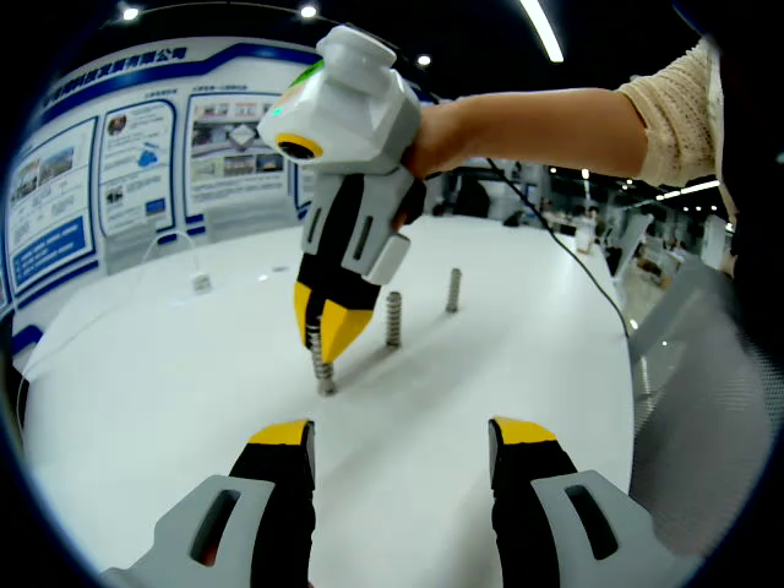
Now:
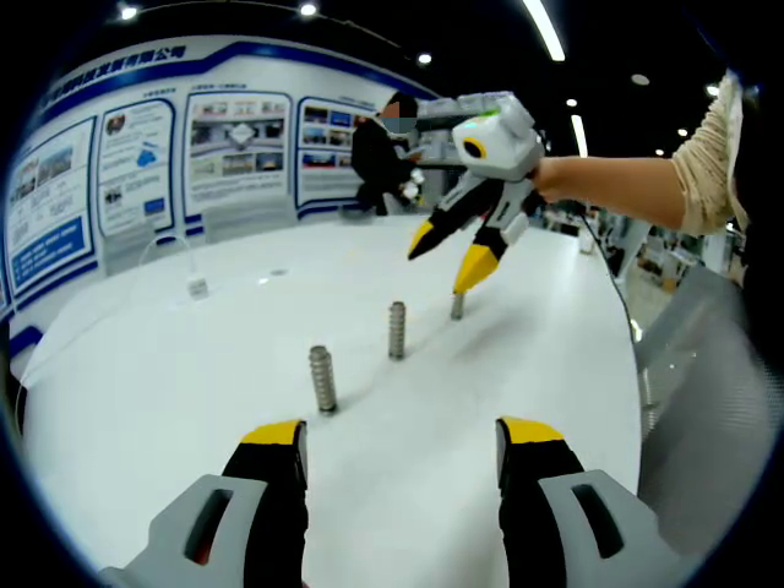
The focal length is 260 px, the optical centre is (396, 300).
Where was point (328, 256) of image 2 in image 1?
hidden
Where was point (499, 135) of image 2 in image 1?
moved
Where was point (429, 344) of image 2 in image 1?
[425, 335]
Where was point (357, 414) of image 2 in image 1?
[355, 402]
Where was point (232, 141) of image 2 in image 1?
[232, 142]
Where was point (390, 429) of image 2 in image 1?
[386, 412]
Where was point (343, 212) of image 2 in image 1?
hidden
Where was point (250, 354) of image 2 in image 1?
[252, 345]
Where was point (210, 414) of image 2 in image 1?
[212, 400]
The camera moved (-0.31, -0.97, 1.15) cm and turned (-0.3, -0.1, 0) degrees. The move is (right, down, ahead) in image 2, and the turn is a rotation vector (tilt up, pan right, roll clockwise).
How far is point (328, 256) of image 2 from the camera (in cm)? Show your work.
In image 1: hidden, so can't triangulate
Depth by eye ≈ 59.2 cm
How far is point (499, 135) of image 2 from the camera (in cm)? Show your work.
In image 1: it moved, so can't triangulate
Depth by eye ≈ 18.7 cm
